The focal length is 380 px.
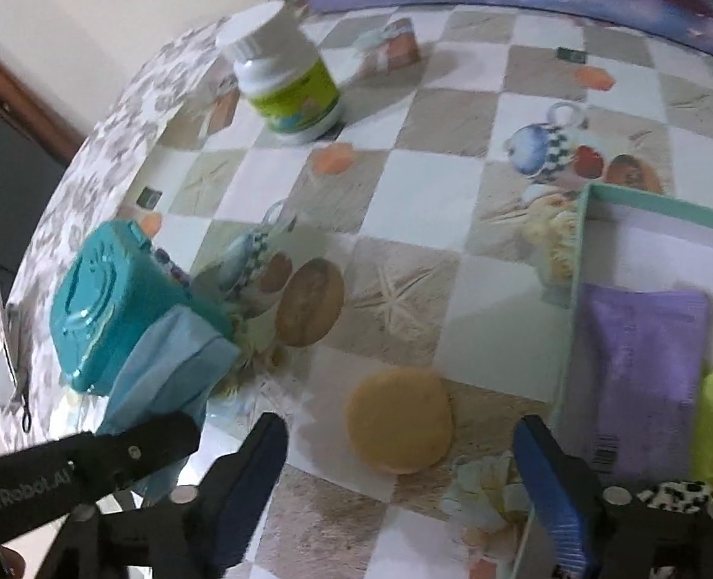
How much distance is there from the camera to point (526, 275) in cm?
18.1

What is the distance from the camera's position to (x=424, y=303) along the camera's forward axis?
194mm

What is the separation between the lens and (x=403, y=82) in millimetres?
266

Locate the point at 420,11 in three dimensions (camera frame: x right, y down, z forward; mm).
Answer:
(55, -285, 308)

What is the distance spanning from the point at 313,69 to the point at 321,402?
0.208m

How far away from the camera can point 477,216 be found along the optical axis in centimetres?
20.3

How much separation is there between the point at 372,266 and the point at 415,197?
50mm

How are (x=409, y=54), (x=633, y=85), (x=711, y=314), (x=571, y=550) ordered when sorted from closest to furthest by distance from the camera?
(x=571, y=550)
(x=711, y=314)
(x=633, y=85)
(x=409, y=54)

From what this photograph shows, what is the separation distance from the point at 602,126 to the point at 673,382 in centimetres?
17.2

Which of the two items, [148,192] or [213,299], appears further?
[148,192]

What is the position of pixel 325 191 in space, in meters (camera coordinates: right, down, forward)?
(-0.021, -0.065, 0.245)

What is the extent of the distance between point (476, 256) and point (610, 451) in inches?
4.70

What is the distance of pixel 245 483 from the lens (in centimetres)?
8.4

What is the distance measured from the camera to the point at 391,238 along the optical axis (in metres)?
0.215

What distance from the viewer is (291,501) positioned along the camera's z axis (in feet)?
0.582

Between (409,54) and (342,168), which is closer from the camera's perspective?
(342,168)

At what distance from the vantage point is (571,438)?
13.5 cm

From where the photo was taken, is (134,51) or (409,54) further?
(134,51)

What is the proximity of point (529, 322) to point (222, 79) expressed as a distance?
0.382 metres

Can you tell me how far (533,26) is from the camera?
25.3 cm

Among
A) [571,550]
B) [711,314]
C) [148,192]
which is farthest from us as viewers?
[148,192]

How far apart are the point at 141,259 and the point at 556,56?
0.316 m

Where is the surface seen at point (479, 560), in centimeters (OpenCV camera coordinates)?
(5.4, 12.6, 13.7)
